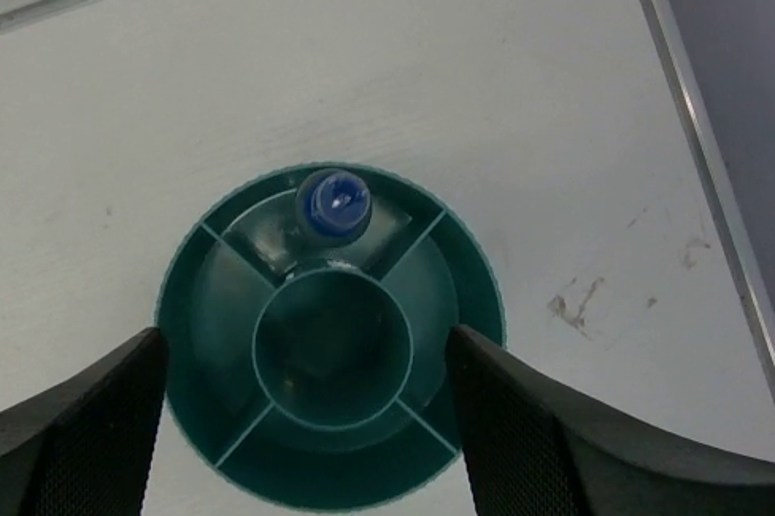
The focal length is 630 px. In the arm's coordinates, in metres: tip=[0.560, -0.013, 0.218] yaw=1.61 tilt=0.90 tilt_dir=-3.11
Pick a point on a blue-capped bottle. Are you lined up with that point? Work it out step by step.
Blue-capped bottle: at (335, 200)
Going straight down, the gripper lands at: (308, 289)
Offset right in the picture: about 0.009 m
Offset up in the picture: about 0.038 m
Picture right, in the arm's axes = (cos(yaw), sin(yaw)) = (cos(1.61), sin(1.61)) = (-0.039, 0.999)
Picture up, in the arm's axes = (-sin(yaw), cos(yaw)) = (-0.999, -0.039)
Move = offset right * picture right + offset up * picture up = 0.009 * (-0.039, 0.999) + 0.038 * (-0.999, -0.039) = (-0.038, 0.008) m
Target = tip + move = (0.560, -0.013) + (-0.038, 0.008) = (0.522, -0.005) m
Distance to move = sqrt((-0.038)^2 + 0.008^2) = 0.039 m
Lined up (within 0.02 m)? 0.039 >= 0.02, so no
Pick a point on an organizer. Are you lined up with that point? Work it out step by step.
Organizer: at (208, 354)
Going straight down, the gripper lands at: (308, 289)
Offset right in the picture: about -0.049 m
Offset up in the picture: about -0.029 m
Picture right, in the arm's axes = (cos(yaw), sin(yaw)) = (cos(1.61), sin(1.61)) = (-0.039, 0.999)
Picture up, in the arm's axes = (-sin(yaw), cos(yaw)) = (-0.999, -0.039)
Move = offset right * picture right + offset up * picture up = -0.049 * (-0.039, 0.999) + (-0.029) * (-0.999, -0.039) = (0.031, -0.048) m
Target = tip + move = (0.560, -0.013) + (0.031, -0.048) = (0.591, -0.061) m
Distance to move = sqrt(0.031^2 + (-0.048)^2) = 0.057 m
Lined up (within 0.02 m)? 0.057 >= 0.02, so no
